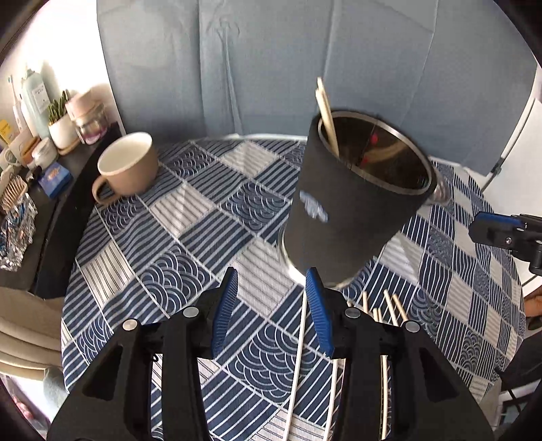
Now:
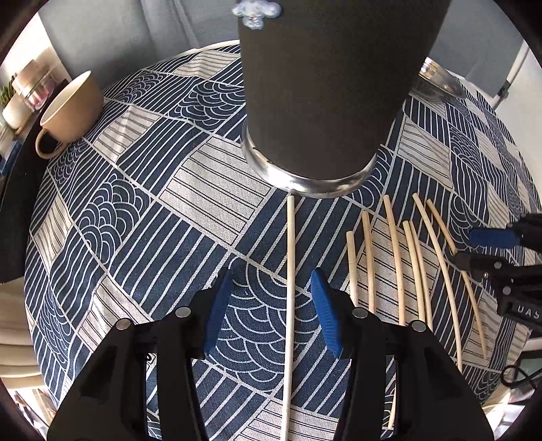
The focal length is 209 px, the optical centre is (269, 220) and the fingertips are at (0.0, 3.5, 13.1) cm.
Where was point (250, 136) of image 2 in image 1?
[284, 241]
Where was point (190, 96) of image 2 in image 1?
[238, 193]
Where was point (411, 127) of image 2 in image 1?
[395, 237]
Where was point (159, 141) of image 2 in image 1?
[216, 231]
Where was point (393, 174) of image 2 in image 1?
[372, 277]
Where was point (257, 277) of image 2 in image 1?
[281, 337]
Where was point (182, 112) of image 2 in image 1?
[232, 208]
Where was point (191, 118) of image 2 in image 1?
[240, 217]
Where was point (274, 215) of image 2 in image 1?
[295, 301]
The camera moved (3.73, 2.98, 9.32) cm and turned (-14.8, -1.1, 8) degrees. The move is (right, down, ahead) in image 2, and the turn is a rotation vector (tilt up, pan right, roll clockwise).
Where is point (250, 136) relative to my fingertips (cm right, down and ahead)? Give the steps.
Match in image 1: (284, 241)
Lens distortion: too large to triangulate
Estimated depth ≈ 14.6 cm
Right of the camera ≈ -1.4 cm
Down from the camera ≈ -6.3 cm
Offset = (right, down, depth) − fingertips = (-1.4, -6.3, 14.6) − (0.0, 3.5, 13.1) = (-1.4, -9.8, 1.5) cm
Would the fingertips close on that exact spot? no
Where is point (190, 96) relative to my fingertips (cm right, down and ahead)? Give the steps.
Match in image 1: (238, 193)
Lens distortion: too large to triangulate
Estimated depth ≈ 18.8 cm
Right of the camera ≈ -8.7 cm
Down from the camera ≈ -13.7 cm
Offset = (right, down, depth) − fingertips = (-8.7, -13.7, 18.8) − (0.0, 3.5, 13.1) = (-8.7, -17.2, 5.7) cm
Would the fingertips close on that exact spot? no
